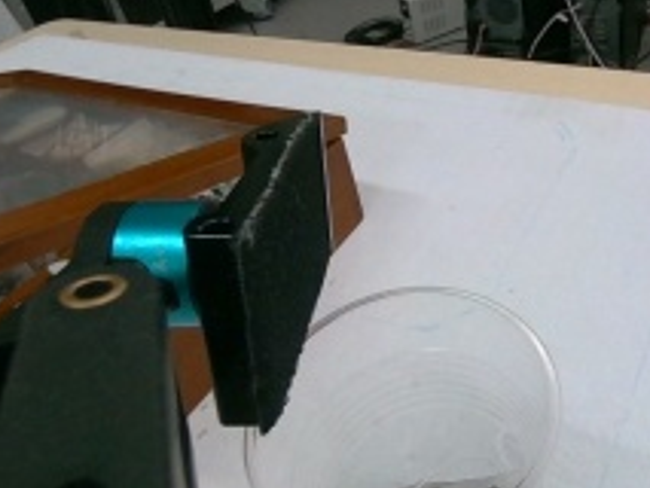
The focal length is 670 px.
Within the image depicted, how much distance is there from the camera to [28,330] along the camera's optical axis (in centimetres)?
7.2

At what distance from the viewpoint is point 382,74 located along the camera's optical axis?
50.3 cm

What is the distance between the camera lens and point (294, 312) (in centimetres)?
9.8

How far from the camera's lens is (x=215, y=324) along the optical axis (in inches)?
3.30

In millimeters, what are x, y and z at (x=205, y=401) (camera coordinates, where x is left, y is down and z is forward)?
(46, 63, 289)

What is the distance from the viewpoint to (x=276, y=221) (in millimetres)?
91

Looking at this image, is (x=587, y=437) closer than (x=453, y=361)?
No

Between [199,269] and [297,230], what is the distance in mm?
22

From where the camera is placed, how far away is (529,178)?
345 millimetres

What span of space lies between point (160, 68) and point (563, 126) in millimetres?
358

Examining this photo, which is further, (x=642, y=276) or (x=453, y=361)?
(x=642, y=276)

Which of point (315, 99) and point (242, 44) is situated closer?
point (315, 99)

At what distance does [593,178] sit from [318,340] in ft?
0.718

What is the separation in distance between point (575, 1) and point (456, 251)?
58.74 inches

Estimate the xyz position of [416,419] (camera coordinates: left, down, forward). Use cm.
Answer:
(-2.6, 4.9, 18.7)

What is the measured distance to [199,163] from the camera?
27.9cm

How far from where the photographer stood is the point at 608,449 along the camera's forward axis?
21.9cm

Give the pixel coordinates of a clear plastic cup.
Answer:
(407,434)
